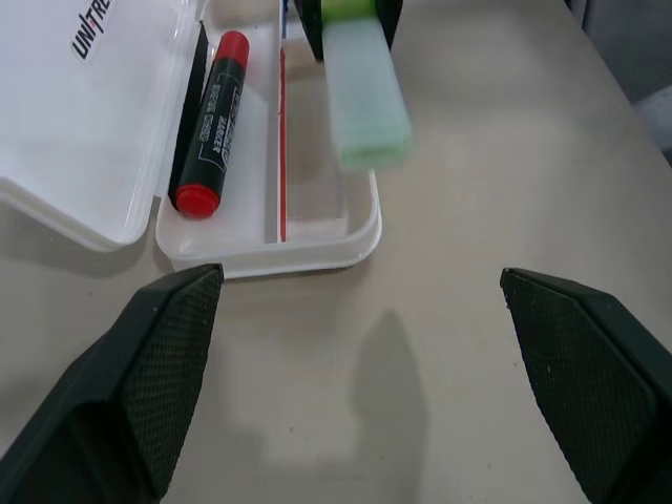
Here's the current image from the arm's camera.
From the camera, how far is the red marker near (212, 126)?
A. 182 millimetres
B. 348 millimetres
A
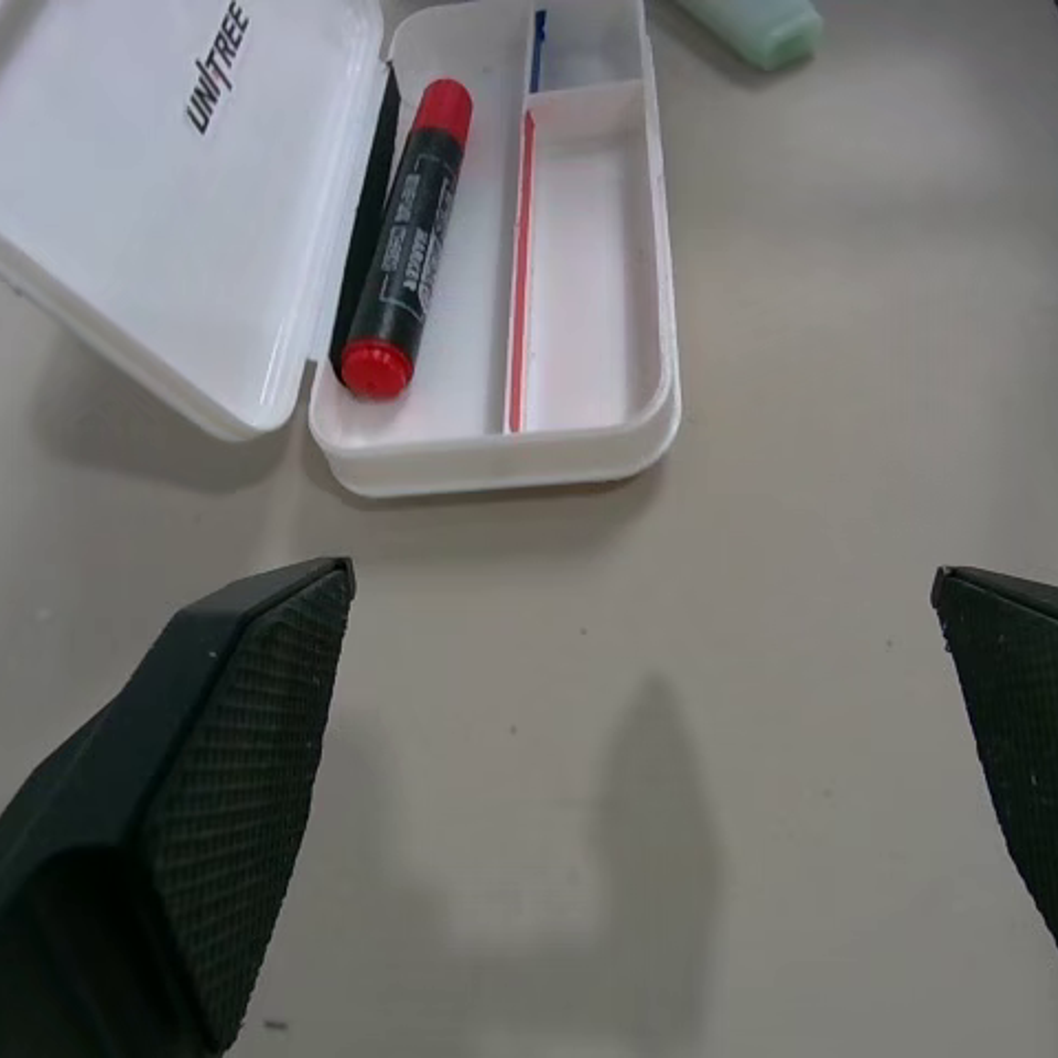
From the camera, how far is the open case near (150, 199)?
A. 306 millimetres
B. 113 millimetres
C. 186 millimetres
C
